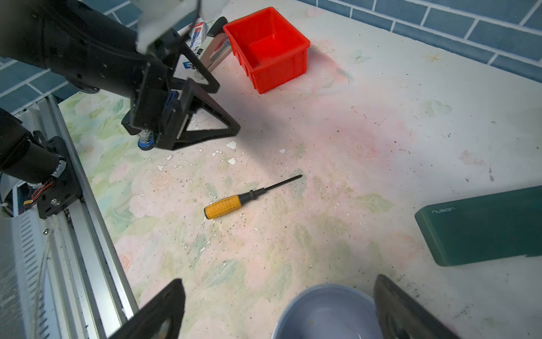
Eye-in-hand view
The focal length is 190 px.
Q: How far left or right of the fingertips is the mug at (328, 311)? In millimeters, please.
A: Roughly 63 mm right for the mug at (328, 311).
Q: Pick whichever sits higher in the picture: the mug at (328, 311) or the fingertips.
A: The fingertips are higher in the picture.
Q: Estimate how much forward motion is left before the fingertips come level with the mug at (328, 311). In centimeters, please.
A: Approx. 6.7 cm.
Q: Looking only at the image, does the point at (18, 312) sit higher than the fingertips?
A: No.
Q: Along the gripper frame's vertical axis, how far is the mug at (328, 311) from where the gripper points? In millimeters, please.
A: It's 140 mm down.
